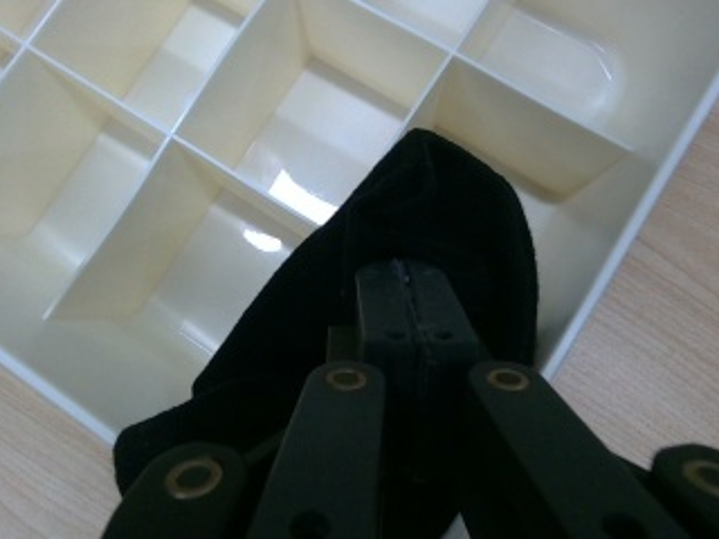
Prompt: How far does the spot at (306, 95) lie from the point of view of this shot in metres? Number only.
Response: 0.19

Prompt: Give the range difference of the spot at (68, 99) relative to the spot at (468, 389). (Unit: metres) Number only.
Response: 0.10

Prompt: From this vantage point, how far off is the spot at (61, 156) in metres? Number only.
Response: 0.18

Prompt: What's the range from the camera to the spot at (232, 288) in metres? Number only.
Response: 0.18

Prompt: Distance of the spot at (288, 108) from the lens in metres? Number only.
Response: 0.19

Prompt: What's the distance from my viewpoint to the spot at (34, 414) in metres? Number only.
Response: 0.18

